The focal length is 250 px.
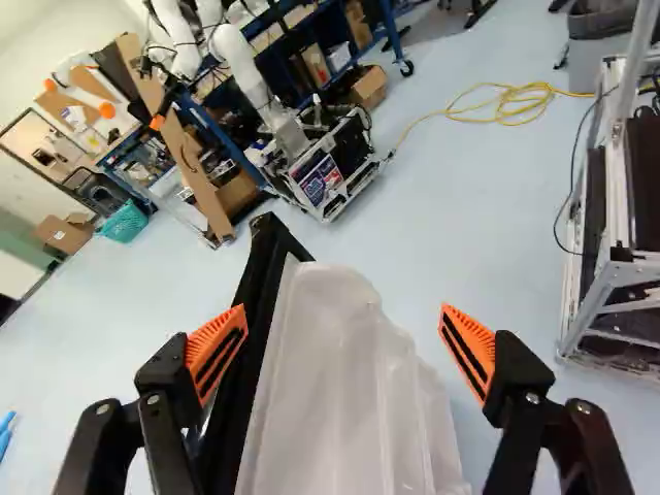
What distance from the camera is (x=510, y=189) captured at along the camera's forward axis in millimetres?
1129

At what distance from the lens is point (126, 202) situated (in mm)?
3325

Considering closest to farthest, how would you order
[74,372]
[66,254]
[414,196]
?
[414,196]
[74,372]
[66,254]

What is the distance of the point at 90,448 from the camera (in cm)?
8.5

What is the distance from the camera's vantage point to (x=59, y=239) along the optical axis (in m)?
4.158

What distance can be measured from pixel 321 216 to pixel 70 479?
139.7cm

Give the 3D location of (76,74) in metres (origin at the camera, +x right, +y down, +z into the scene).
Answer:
(-3.312, -2.296, 2.912)

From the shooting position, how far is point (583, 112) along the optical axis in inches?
46.71

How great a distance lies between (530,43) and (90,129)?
5.590m

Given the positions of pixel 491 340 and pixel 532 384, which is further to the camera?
pixel 491 340

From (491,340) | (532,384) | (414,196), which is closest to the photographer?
(532,384)

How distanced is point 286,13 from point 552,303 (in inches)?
89.15

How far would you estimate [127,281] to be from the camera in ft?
8.450

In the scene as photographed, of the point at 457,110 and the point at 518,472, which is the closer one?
the point at 518,472

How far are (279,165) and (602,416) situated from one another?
1.432 metres

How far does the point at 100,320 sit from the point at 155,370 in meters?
3.209

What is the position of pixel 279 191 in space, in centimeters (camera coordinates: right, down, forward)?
(-41.9, -45.8, 169.5)

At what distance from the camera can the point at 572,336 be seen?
512 millimetres

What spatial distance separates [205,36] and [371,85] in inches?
57.05

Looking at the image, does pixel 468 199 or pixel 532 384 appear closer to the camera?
pixel 532 384

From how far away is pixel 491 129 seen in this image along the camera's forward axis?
141.3 centimetres

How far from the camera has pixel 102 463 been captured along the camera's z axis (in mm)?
86

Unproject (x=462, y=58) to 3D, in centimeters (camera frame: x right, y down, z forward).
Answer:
(102.8, -168.7, 204.6)
